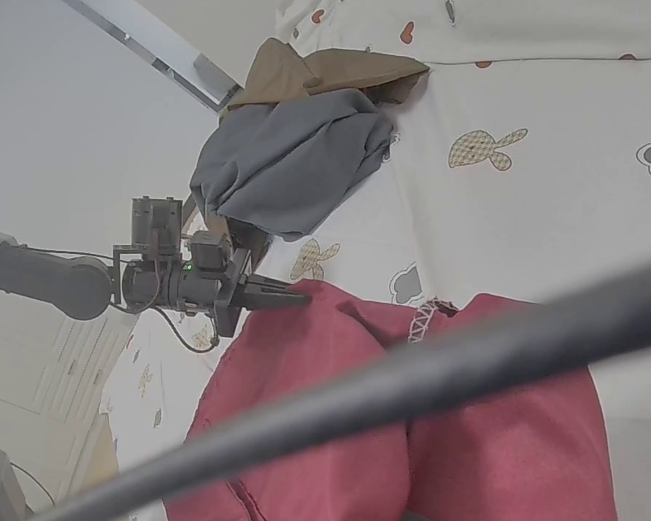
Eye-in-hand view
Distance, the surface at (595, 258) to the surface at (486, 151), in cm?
Close to 18.0 cm.

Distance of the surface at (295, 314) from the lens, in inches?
Its depth is about 17.2 in.

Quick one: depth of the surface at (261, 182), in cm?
About 49.9 cm.

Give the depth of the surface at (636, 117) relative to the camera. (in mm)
Depth: 248 mm.

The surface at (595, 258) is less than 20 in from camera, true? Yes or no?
yes

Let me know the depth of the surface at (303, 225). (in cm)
52.6 cm.

